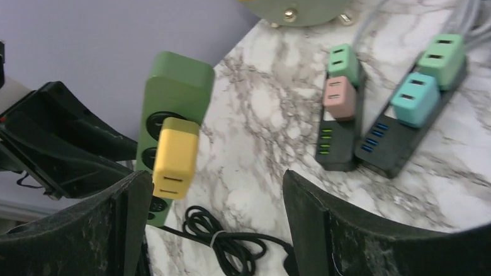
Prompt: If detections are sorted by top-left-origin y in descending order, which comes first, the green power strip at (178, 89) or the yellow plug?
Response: the yellow plug

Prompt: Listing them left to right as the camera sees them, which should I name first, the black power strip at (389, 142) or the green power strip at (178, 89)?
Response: the green power strip

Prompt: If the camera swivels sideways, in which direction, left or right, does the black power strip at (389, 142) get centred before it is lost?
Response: right

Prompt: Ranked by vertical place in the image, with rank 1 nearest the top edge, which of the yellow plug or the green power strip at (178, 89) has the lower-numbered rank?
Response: the green power strip

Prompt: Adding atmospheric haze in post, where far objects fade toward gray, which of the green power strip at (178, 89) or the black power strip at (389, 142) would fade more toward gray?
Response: the black power strip

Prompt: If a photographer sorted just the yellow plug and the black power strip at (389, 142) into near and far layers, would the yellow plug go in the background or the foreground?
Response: the foreground

